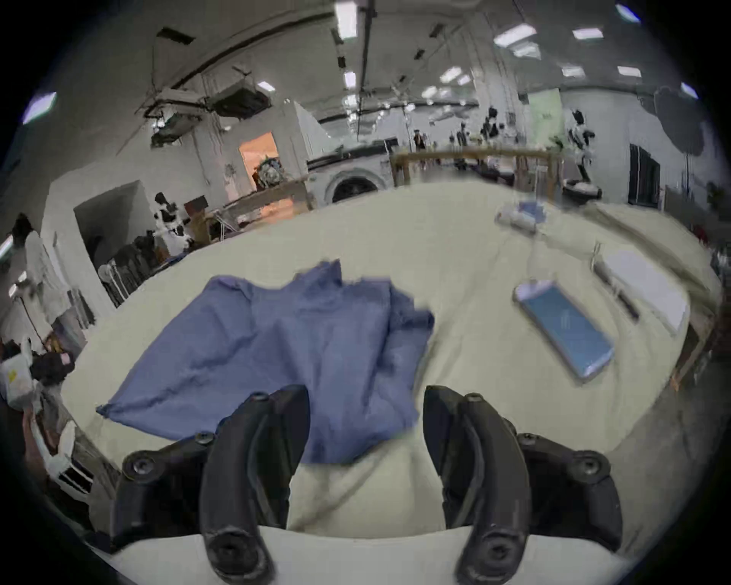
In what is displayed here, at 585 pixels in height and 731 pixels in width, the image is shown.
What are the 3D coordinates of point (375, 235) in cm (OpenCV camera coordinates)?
(2.4, -14.0, 51.7)

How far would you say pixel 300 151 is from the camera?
5.10 m

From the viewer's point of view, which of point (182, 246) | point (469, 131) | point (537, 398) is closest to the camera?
point (537, 398)

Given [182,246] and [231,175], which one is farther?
[231,175]

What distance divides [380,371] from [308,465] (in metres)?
0.11

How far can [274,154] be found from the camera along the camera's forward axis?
507.1 cm

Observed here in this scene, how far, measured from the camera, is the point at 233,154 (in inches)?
188.73

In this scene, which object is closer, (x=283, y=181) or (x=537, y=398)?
(x=537, y=398)

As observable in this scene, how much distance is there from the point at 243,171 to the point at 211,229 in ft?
7.26

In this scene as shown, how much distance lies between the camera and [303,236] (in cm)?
65.8

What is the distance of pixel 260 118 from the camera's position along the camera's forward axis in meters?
4.36

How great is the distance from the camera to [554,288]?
0.737 feet

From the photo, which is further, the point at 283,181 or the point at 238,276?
the point at 283,181

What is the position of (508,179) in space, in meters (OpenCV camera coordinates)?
(2.694, -2.119, 3.128)

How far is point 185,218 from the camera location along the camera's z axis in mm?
3939

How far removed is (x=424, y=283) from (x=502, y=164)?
456.2 centimetres

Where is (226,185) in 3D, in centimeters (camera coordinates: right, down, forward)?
(-388.6, -300.1, 475.5)

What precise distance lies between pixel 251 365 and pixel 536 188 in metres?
4.59

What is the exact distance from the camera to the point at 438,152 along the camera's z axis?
1.30 m

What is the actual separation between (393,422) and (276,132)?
6.97 m

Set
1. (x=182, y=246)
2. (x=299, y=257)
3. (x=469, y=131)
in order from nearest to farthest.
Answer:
(x=299, y=257) < (x=182, y=246) < (x=469, y=131)

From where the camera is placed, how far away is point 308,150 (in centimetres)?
528.4

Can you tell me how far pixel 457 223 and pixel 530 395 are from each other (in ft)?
1.41
